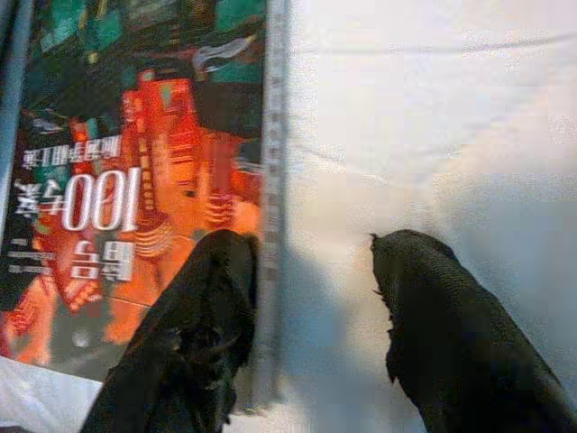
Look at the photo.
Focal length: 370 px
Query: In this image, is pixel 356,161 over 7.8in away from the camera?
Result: no
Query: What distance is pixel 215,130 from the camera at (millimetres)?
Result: It's 123mm away.
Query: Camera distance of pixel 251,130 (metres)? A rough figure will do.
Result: 0.12m or so.
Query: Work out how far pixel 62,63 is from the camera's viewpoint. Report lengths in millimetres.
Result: It's 176mm away.
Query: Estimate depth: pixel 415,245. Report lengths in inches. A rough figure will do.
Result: 3in, roughly.
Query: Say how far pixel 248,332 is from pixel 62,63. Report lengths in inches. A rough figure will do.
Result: Around 7in, point to point.
